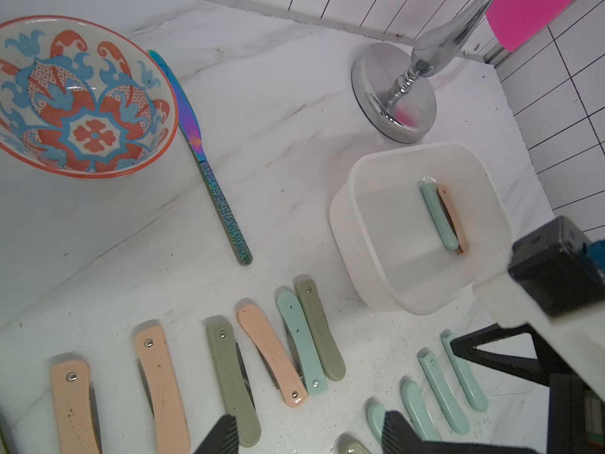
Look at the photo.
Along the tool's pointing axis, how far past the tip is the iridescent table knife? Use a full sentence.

Along the tool axis, the iridescent table knife sits beyond the tool tip by 23.9 cm.

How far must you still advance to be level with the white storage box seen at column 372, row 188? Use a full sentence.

The white storage box lies ahead of the gripper tips, along the gripper axis, by 31.8 cm.

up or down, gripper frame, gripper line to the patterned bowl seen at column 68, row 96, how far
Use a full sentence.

Seen from the wrist camera, the patterned bowl sits off the gripper axis vertically, at 9.3 cm up.

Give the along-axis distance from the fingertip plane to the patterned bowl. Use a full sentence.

The approach depth from the fingertips to the patterned bowl is about 20.7 cm.

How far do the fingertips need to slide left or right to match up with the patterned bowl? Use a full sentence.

The left-right offset of the patterned bowl with respect to the end effector is 18.9 cm to the left.

